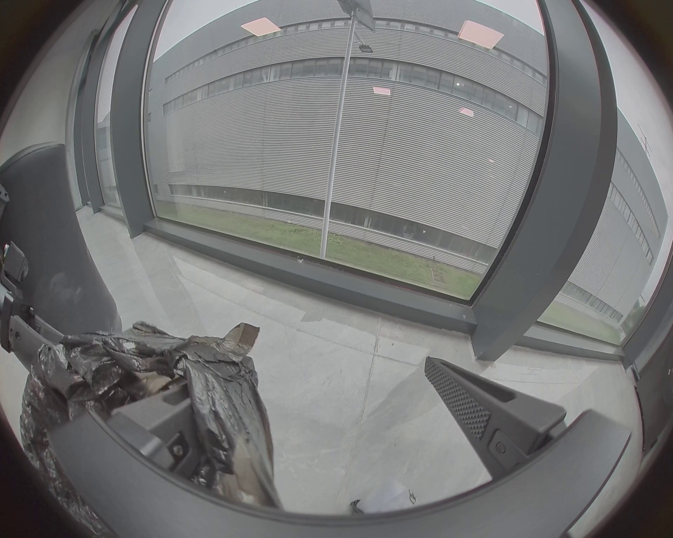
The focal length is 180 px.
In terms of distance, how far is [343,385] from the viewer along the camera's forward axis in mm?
297

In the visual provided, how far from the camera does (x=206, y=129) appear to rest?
15.74 inches

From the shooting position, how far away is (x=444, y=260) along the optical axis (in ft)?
1.398

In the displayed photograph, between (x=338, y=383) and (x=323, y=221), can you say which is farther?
(x=323, y=221)

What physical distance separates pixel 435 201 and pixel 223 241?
0.644m

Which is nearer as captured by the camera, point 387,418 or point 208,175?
point 387,418

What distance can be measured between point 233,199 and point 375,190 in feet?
1.435

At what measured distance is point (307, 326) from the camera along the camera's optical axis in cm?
39.1

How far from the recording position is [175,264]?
0.485 meters

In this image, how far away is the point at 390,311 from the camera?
0.441m

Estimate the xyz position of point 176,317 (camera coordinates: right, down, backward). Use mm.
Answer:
(-376, 113, -336)

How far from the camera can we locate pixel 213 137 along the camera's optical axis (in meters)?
0.412

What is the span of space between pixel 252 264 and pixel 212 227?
11.05 inches

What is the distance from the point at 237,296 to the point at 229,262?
15.8 cm

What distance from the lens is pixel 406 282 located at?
0.485m

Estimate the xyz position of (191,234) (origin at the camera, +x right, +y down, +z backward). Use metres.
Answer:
(-0.547, -0.133, -0.571)

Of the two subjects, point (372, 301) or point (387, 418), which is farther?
point (372, 301)

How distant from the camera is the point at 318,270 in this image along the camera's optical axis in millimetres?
491

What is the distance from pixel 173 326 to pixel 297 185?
0.456 meters

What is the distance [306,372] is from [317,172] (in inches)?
17.23

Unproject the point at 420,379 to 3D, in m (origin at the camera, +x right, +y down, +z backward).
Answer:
(0.170, 0.223, -0.314)
